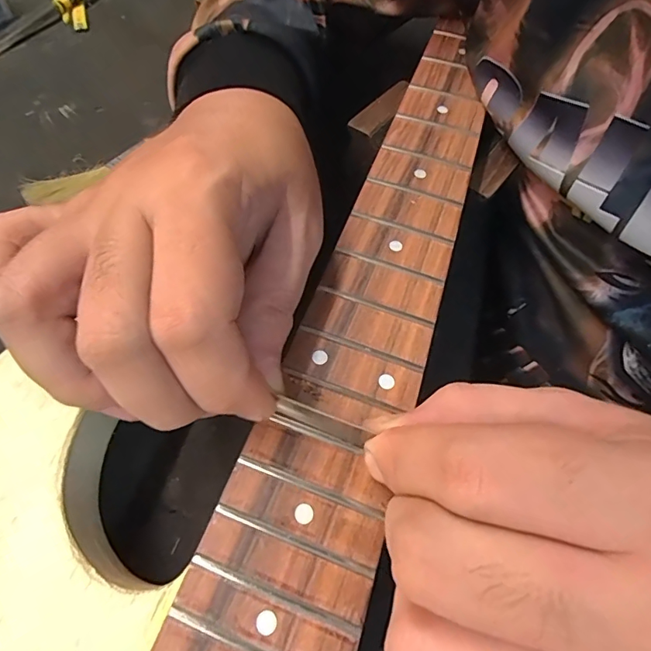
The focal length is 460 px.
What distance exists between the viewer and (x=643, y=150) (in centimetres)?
21.0

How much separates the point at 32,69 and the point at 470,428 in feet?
1.476

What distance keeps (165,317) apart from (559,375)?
0.889ft

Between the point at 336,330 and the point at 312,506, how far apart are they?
6.5 centimetres

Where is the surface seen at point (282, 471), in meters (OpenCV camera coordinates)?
(-0.015, 0.049, 0.161)

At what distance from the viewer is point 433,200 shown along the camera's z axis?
22.0cm

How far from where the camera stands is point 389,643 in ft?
0.387

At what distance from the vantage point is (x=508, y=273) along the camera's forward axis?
31.3 centimetres

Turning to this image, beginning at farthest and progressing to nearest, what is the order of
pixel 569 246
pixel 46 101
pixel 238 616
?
1. pixel 46 101
2. pixel 569 246
3. pixel 238 616

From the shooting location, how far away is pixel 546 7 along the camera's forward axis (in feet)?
0.639

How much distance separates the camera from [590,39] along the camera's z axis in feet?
0.653

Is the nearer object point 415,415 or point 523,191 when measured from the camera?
point 415,415

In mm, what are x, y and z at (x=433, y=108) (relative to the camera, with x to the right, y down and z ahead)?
(61, -124, 252)

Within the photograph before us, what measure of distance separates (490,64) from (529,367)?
193 mm

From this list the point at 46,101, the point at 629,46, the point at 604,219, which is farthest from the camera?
the point at 46,101

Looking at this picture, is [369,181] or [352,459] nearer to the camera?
[352,459]

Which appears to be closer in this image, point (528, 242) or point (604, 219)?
point (604, 219)

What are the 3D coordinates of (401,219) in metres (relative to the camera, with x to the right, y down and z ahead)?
(0.036, -0.050, 0.213)

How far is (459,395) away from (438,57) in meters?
0.224

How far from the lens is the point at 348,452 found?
6.49 inches

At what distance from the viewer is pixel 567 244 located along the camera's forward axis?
0.275m

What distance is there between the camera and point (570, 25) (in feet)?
0.645

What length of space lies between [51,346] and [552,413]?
0.151 meters
